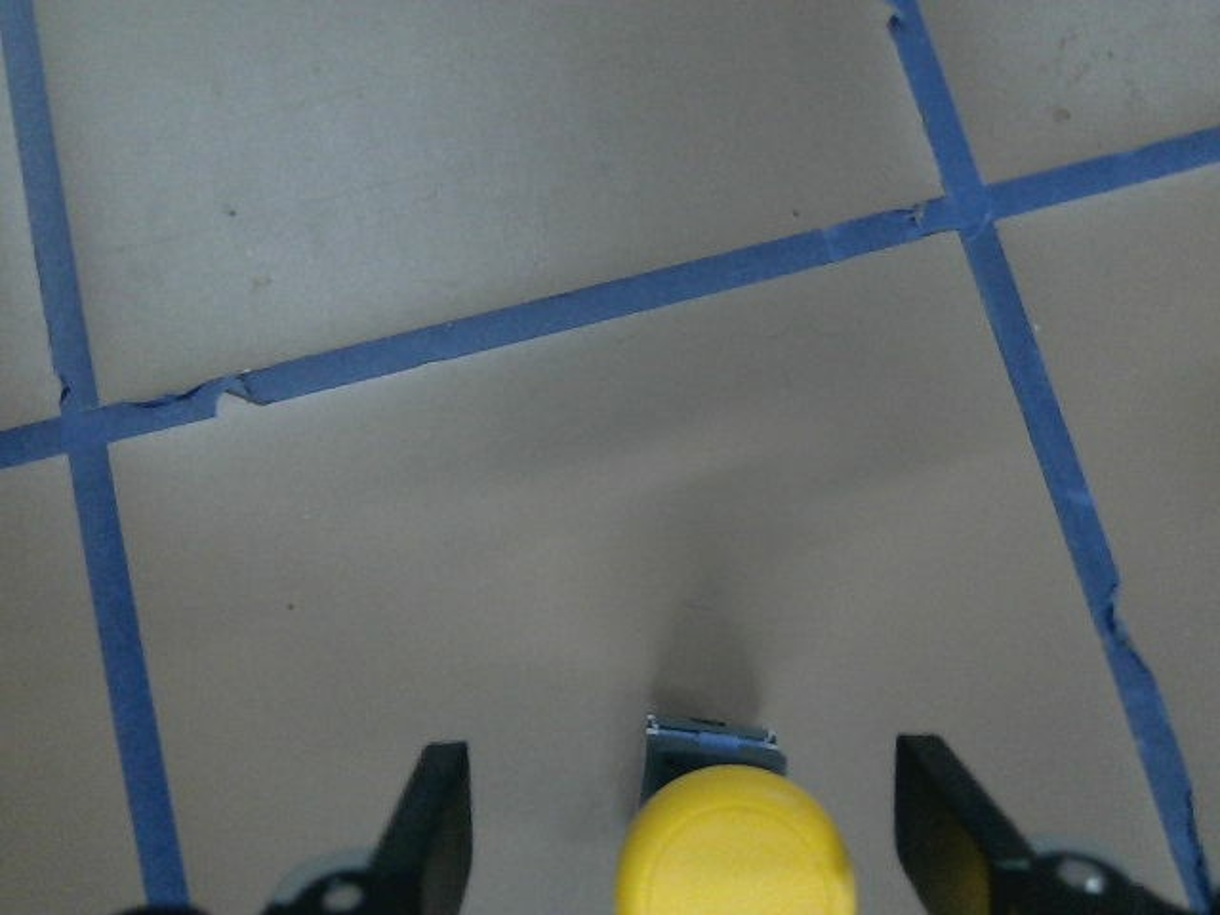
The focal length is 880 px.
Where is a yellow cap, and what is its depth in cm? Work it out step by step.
Position in the image: (731, 839)
Endpoints: (628, 839), (841, 839)
Apparent size = 841 - 628 = 213 px
Real size: about 3.7 cm
Depth = focal length * real size / apparent size = 880 * 3.7 / 213 = 15.3 cm
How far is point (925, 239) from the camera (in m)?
0.235
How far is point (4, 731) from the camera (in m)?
0.217
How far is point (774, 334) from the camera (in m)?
0.231
